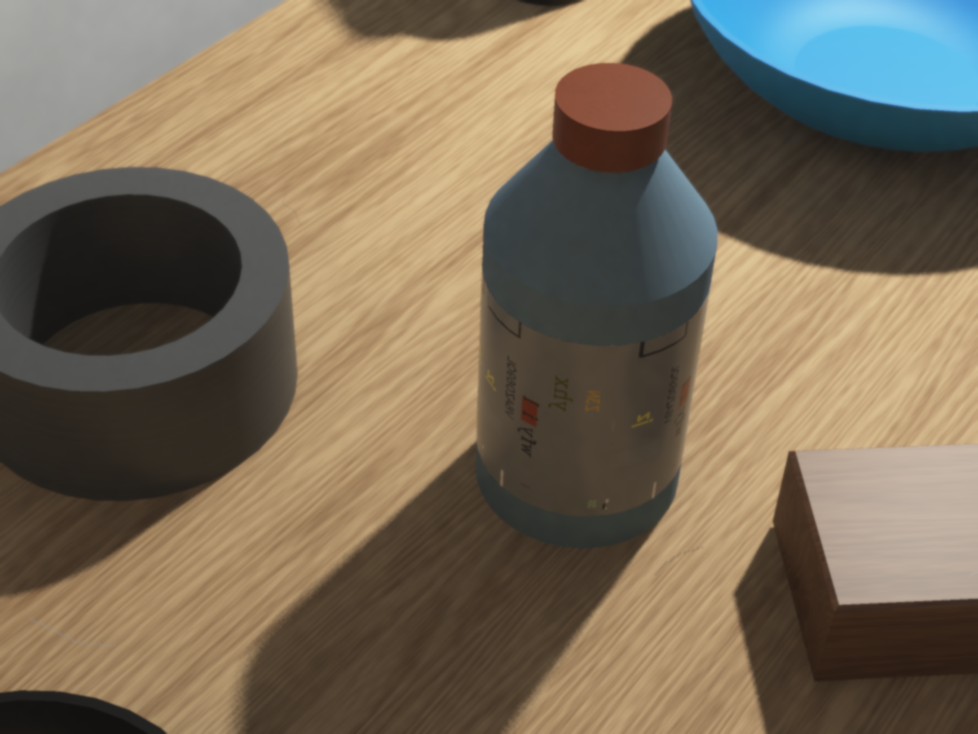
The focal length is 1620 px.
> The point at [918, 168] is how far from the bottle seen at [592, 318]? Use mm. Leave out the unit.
257
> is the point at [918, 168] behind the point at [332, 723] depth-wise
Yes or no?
Yes.
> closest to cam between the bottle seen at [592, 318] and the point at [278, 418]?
bottle seen at [592, 318]
